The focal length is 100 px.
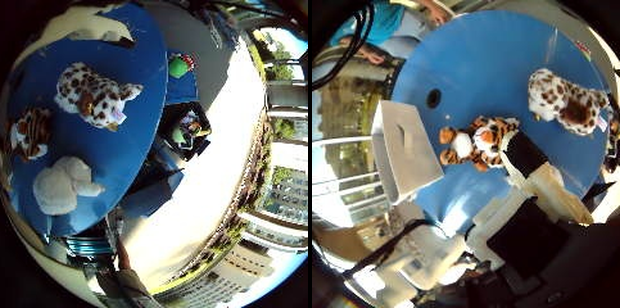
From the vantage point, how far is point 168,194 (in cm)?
66.8

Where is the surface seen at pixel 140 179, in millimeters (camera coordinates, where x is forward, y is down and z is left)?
(571, 148, 81)

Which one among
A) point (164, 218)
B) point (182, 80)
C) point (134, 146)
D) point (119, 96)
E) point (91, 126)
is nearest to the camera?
point (119, 96)

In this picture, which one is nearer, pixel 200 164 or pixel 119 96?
pixel 119 96

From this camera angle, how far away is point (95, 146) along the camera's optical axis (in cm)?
20.6

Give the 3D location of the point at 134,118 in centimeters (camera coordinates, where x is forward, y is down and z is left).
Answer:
(22.7, -8.5, 5.1)

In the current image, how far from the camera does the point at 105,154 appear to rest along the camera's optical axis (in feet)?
0.720

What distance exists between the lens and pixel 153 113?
244mm

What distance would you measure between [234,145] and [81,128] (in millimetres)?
2774

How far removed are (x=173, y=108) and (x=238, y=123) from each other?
234.3 centimetres

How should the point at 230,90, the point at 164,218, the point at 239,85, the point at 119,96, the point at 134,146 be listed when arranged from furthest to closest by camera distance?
the point at 239,85 → the point at 230,90 → the point at 164,218 → the point at 134,146 → the point at 119,96

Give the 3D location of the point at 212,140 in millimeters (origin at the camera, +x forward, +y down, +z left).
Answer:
(1431, -211, -982)

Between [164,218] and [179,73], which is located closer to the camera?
[179,73]

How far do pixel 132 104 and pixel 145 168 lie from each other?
0.436m

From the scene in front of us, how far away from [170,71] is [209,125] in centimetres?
75.4

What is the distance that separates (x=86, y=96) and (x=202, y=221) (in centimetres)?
264.6

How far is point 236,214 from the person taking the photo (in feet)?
9.889

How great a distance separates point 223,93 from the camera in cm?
143.4

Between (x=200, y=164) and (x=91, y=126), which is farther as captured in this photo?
(x=200, y=164)

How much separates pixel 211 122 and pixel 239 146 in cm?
172.3

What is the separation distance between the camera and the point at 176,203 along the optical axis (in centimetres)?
128.3

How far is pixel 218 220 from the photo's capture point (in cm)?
243.2

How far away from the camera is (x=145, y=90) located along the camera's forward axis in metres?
0.219
